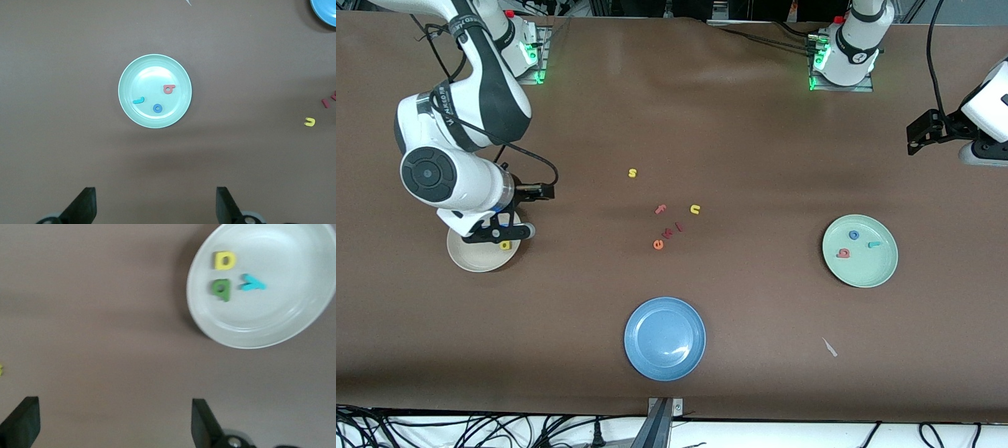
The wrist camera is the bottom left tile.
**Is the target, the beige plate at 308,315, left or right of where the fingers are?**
Right

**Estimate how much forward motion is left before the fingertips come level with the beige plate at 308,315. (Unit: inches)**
Roughly 8 inches

